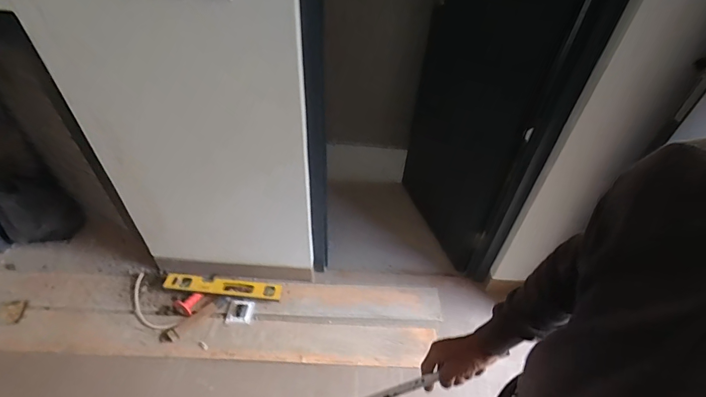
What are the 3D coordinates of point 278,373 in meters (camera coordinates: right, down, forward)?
(-0.254, 0.596, 1.259)

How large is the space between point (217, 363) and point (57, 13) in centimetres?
106.6

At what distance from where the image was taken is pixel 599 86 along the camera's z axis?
936mm

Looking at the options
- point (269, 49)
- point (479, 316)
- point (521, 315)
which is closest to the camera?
point (521, 315)

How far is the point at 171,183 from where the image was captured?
1162mm

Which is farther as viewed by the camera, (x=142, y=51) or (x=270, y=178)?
(x=270, y=178)

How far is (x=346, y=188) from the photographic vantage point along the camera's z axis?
6.557ft

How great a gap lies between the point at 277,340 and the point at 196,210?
0.54m

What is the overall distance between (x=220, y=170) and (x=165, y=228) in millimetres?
334

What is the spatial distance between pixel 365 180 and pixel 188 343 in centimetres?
111.5

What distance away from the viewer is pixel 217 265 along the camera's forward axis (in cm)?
148.8

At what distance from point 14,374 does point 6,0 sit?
3.649ft

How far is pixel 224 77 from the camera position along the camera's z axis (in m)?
0.91

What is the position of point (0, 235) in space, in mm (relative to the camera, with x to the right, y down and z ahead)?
(-1402, 148, 1492)

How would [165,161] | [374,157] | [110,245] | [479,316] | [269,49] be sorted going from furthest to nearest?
[374,157]
[110,245]
[479,316]
[165,161]
[269,49]

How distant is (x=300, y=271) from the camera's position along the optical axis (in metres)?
1.50

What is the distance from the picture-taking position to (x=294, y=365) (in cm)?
127.2

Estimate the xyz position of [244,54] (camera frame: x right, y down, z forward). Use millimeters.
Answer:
(-247, -329, 846)

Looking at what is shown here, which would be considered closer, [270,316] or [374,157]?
[270,316]

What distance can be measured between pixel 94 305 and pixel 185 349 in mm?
421

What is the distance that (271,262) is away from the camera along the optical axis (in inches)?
55.87

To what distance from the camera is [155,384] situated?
3.900ft
